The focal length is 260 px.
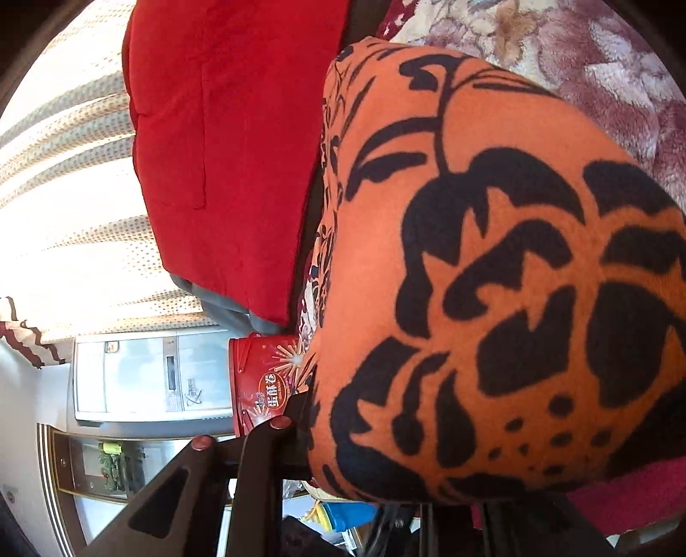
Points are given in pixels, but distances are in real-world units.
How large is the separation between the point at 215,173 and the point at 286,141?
0.17 m

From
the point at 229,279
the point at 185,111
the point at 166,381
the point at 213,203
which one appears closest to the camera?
the point at 185,111

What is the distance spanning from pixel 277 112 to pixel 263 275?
1.248 ft

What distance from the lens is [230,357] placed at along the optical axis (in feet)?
1.97

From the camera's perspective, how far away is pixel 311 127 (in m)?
0.33

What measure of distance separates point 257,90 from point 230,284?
51.1 cm

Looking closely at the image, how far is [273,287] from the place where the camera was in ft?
2.07

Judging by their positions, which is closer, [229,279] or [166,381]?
[229,279]

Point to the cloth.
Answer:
(506,279)

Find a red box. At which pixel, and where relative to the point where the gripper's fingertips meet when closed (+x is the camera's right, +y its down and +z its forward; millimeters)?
(261, 381), offset (-203, 157, 455)

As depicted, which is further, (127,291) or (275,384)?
(127,291)

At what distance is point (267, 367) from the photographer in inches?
23.75

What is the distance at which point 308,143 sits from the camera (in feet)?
1.14

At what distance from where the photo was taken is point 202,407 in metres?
1.02

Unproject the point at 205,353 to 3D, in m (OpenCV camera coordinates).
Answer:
(-0.637, 0.243, 1.056)

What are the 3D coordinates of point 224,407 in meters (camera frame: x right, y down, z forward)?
(-0.565, 0.498, 1.056)

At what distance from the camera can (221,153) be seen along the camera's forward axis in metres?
0.39

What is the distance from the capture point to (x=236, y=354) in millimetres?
608

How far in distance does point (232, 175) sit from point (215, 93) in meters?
0.17
